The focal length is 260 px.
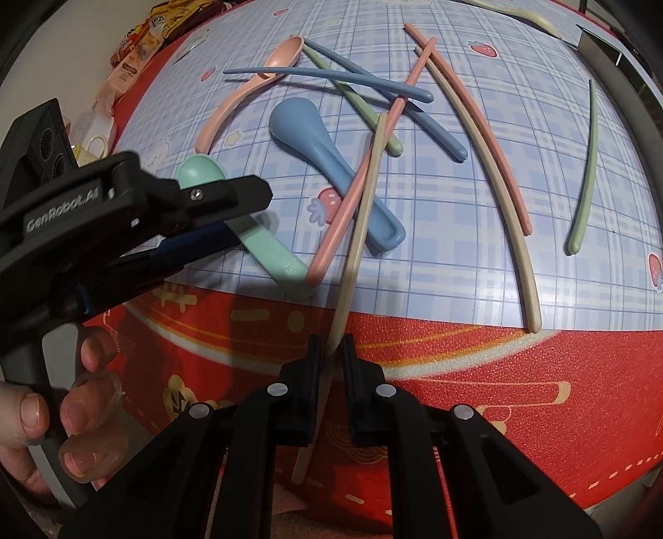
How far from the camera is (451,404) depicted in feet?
0.351

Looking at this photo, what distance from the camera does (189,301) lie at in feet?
0.550

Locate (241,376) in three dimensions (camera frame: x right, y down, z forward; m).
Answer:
(-0.056, 0.064, 0.145)

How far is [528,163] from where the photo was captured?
0.355ft

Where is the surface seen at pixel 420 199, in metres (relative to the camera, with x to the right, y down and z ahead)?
(0.049, -0.041, 0.127)

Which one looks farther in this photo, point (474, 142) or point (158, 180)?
point (474, 142)

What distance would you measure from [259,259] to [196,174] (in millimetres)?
91

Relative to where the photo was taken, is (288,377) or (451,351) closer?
(288,377)

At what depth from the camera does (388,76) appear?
145 millimetres

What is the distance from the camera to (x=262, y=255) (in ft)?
0.434

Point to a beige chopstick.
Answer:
[365,199]

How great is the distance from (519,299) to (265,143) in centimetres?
19.2

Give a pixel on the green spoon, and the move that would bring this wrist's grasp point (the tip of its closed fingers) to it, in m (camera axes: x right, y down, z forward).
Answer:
(269, 253), offset (-0.033, -0.048, 0.003)

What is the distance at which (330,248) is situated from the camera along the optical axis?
12.5cm

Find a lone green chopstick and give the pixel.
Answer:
(589,176)

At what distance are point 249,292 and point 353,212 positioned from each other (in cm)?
7.9

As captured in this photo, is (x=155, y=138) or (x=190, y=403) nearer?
(x=190, y=403)

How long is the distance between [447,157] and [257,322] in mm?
149

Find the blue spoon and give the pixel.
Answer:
(327, 154)

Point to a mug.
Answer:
[93,143]

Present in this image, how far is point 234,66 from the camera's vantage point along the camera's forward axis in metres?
0.211

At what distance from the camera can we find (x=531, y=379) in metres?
0.094
